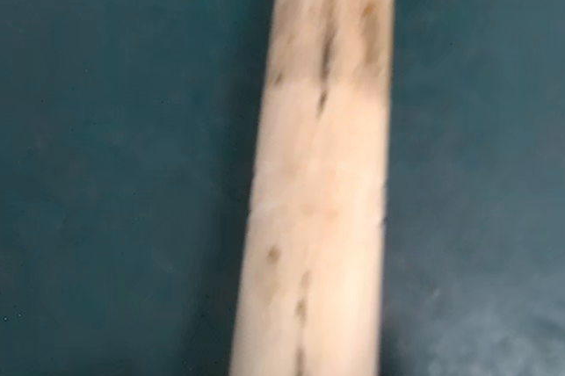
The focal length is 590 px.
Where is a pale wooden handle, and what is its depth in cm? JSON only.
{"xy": [307, 325], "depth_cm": 8.7}
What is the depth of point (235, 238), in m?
0.111
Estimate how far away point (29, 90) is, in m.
0.113
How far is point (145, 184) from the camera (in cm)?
11.1
